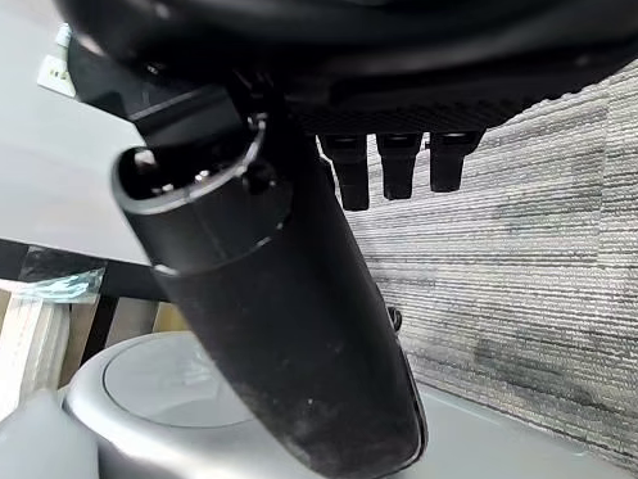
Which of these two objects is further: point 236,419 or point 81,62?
point 236,419

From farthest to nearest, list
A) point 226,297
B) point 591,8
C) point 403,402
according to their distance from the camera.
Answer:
1. point 403,402
2. point 226,297
3. point 591,8

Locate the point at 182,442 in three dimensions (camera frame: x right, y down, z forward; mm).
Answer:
(-37, 55, 112)

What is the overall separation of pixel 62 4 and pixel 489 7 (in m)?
0.054

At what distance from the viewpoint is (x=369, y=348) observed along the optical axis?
83mm

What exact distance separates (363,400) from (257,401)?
23 millimetres

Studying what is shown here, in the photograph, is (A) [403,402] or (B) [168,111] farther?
(A) [403,402]

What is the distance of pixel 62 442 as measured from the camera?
0.114m

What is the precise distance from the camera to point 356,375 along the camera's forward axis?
0.271ft

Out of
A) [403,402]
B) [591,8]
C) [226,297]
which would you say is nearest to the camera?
[591,8]

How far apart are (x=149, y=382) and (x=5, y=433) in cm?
3.6

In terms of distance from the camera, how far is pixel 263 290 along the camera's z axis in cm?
6.8

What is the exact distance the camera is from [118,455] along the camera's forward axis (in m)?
0.113

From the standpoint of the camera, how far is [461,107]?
0.063 meters

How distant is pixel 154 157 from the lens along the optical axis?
0.206 ft

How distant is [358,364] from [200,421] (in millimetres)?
61

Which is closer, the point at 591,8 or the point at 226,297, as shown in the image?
the point at 591,8

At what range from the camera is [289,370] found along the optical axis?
0.254ft

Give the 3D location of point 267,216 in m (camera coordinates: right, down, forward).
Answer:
(-0.008, -0.004, 0.062)

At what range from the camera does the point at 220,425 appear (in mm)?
116

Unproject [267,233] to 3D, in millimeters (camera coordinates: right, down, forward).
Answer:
(-8, -1, 63)

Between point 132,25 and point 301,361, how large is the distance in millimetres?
60
